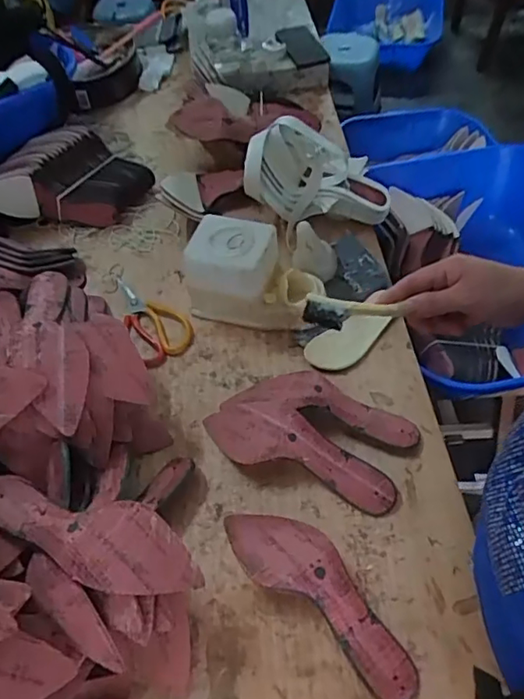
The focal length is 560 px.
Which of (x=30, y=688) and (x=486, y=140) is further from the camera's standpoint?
(x=486, y=140)

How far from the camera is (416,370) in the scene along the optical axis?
0.793 metres

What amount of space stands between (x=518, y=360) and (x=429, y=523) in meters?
0.495

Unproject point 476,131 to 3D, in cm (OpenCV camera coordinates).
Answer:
(69.6, -70.9, 181.5)

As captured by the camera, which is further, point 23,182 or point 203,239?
point 23,182

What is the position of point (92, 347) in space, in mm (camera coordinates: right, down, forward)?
(-203, -2, 667)

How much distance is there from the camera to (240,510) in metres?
0.675

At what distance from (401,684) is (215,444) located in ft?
1.128

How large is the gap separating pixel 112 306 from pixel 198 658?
0.531 meters

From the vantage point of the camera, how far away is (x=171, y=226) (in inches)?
38.97

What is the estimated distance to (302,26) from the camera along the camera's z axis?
121.4cm

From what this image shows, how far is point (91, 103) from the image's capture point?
1230mm

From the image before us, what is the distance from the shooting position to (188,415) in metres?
0.768

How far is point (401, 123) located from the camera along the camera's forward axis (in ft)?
6.191

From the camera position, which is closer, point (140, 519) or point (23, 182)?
point (140, 519)

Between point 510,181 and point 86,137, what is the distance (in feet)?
3.080

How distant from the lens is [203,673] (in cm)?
57.8

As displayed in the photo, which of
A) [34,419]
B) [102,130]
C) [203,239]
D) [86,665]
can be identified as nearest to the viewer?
[86,665]

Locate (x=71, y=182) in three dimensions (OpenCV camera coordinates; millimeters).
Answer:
(-341, -299, 998)

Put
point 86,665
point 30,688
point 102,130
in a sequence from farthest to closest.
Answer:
point 102,130
point 86,665
point 30,688

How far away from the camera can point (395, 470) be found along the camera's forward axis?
2.290 ft

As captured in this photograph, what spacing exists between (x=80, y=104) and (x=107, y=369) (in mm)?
765

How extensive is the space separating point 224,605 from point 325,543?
5.20 inches
